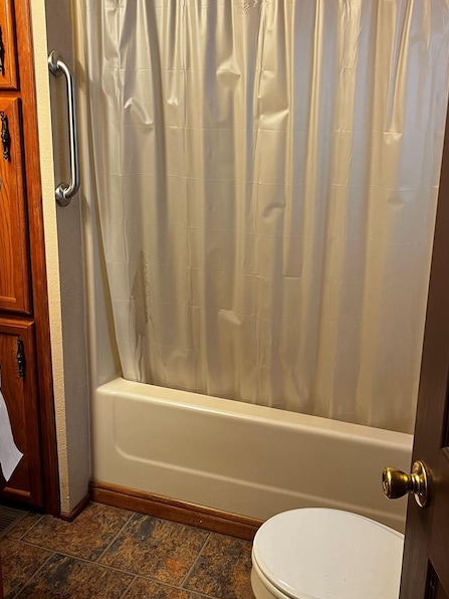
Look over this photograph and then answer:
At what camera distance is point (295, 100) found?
1.84 metres

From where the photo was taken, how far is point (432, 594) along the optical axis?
0.93 meters

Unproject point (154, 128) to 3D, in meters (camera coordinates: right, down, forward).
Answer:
(-0.23, -0.57, 2.00)

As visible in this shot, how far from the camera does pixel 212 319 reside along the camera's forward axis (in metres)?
2.17

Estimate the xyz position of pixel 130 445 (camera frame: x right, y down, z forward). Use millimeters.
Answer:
(-351, 540, 2309)

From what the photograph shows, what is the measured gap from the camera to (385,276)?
1898 mm

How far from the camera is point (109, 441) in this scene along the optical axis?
2.34 meters

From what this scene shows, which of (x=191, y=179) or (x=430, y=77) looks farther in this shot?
(x=191, y=179)

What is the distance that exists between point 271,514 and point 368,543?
25.7 inches

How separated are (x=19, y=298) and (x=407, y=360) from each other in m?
1.30

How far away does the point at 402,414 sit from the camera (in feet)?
6.70

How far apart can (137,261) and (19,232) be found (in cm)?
41

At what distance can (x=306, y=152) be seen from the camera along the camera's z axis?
1.88m

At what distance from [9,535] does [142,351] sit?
0.78 metres

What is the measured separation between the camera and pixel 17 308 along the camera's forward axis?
6.89ft

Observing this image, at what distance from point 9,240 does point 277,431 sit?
1106 mm

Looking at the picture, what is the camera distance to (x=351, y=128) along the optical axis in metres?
1.81

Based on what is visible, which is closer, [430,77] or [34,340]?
[430,77]

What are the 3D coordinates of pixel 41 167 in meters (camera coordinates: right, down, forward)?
(-0.59, -0.42, 1.94)

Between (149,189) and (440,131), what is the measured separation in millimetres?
943
